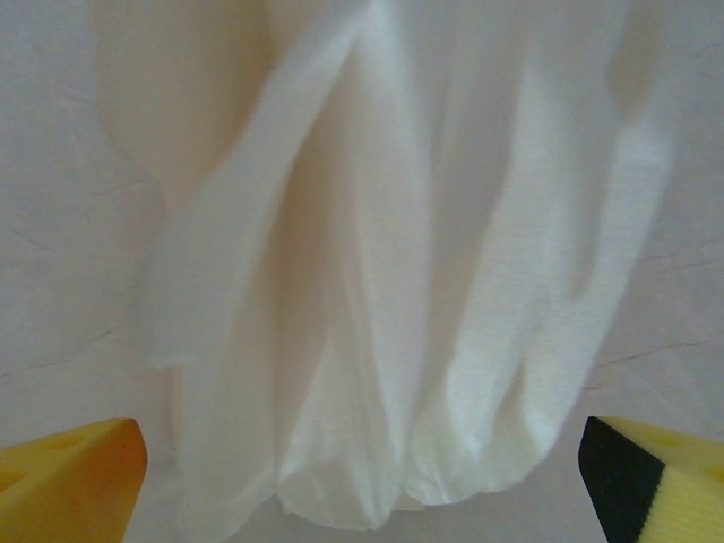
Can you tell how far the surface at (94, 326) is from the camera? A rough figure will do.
14 cm
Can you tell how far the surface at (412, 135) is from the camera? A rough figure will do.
15 cm
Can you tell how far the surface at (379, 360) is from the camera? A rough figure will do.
14 cm
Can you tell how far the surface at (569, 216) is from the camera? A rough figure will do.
15 cm
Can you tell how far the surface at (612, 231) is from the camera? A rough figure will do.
15 cm
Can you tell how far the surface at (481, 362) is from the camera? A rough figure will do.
14 cm
